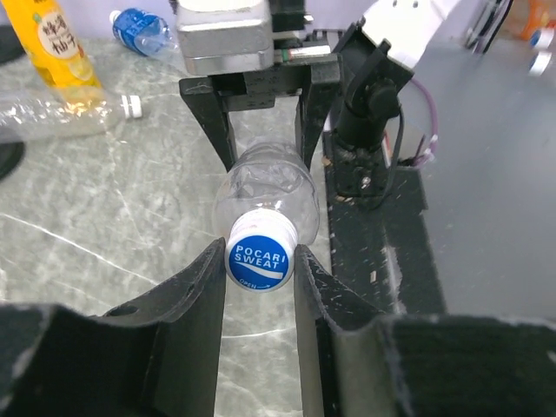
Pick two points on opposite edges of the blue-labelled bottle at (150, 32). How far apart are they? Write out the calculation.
True size ≈ 6.8 cm
Edges: (142, 55), (157, 17)
Apparent size = √((157 − 142)² + (55 − 17)²) = 41 px
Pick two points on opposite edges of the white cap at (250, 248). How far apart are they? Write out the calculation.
True size ≈ 2.7 cm
Edges: (227, 245), (292, 255)
Apparent size = √((292 − 227)² + (255 − 245)²) = 66 px
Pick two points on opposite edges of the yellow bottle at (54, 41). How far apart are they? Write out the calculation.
True size ≈ 6.1 cm
Edges: (29, 55), (72, 32)
Apparent size = √((72 − 29)² + (55 − 32)²) = 49 px
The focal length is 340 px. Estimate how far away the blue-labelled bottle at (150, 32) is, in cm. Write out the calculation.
Depth = focal length × true size / apparent size = 340 × 6.8 / 41 = 56.4 cm
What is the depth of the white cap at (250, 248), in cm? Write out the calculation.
Depth = focal length × true size / apparent size = 340 × 2.7 / 66 = 13.9 cm
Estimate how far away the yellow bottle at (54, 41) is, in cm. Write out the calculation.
Depth = focal length × true size / apparent size = 340 × 6.1 / 49 = 42.3 cm
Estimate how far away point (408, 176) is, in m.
0.448
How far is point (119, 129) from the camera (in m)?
0.487
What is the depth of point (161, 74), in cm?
56.2
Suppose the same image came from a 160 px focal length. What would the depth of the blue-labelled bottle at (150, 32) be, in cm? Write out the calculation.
Depth = focal length × true size / apparent size = 160 × 6.8 / 41 = 26.5 cm
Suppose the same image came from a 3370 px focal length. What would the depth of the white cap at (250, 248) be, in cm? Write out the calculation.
Depth = focal length × true size / apparent size = 3370 × 2.7 / 66 = 137.9 cm
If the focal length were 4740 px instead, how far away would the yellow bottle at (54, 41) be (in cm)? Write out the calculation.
Depth = focal length × true size / apparent size = 4740 × 6.1 / 49 = 590.1 cm
